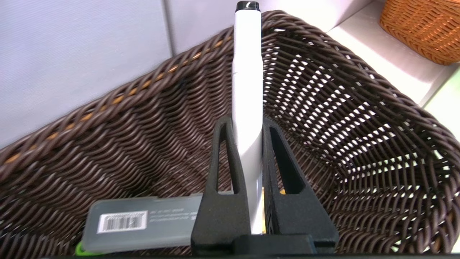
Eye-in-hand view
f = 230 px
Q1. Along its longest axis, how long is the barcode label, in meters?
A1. 0.036 metres.

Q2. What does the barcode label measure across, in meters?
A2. 0.014 metres.

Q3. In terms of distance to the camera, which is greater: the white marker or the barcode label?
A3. The barcode label.

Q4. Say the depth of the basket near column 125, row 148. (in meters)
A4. 0.174 metres.

